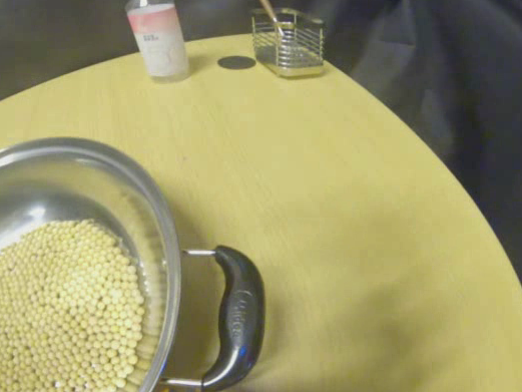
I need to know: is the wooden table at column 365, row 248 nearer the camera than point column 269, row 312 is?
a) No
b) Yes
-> a
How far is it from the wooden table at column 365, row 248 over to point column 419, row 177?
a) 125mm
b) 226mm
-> a
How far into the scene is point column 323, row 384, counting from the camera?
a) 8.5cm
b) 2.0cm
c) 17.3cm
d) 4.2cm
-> c
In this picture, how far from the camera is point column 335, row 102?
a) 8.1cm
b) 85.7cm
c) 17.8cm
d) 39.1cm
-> d
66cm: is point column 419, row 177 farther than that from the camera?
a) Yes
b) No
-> b
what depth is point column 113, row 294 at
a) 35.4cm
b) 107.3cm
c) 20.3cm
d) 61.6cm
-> c
